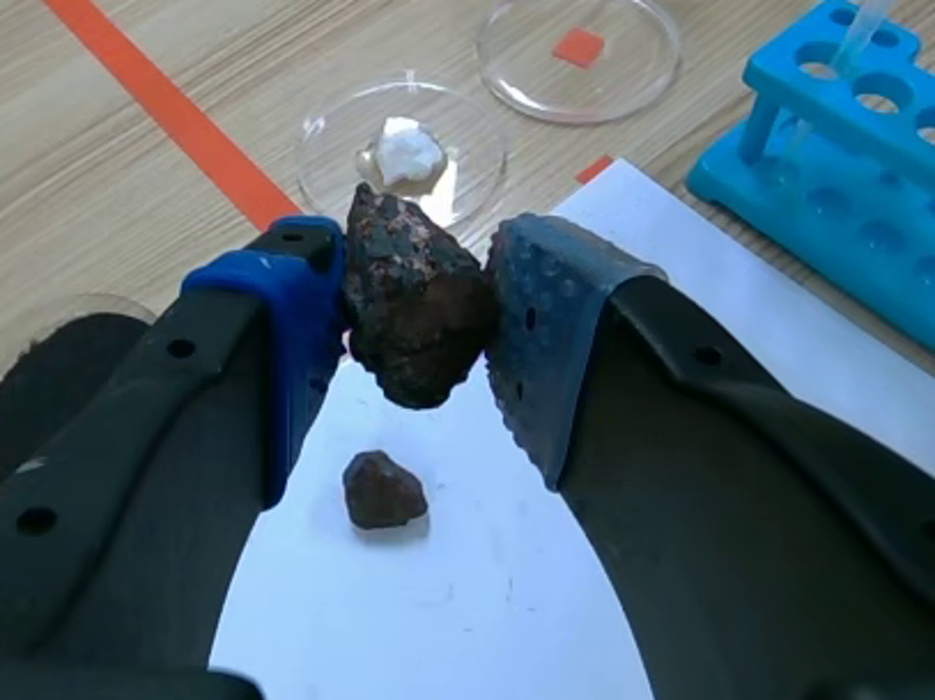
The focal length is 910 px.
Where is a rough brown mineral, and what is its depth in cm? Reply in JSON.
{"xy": [414, 299], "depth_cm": 13.6}
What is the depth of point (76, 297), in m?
0.380
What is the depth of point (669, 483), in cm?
10.0
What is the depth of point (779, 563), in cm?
8.2
